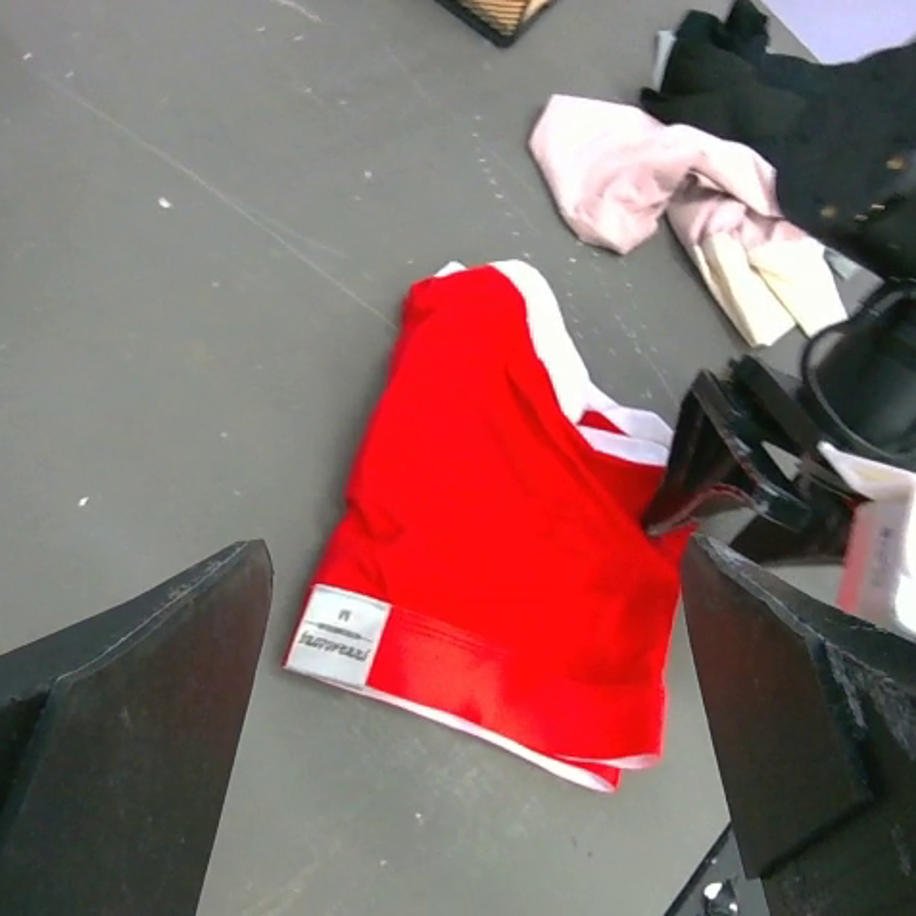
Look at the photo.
in camera coordinates (x right, y up, z backward), what is the position of the white size label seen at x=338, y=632? use centimeters. (-5.1, -6.8, -29.9)
